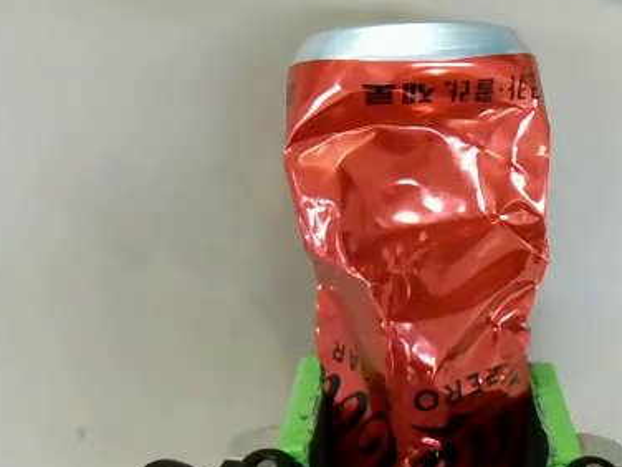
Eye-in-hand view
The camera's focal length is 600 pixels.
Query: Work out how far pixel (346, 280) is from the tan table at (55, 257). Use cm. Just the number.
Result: 10.1
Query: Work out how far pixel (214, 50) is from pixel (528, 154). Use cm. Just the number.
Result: 9.2
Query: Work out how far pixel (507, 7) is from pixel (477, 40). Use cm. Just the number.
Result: 5.4
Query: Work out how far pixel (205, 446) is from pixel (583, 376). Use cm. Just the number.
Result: 12.7
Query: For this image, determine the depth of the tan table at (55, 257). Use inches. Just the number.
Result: 6.9
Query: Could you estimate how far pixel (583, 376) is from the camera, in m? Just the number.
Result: 0.180
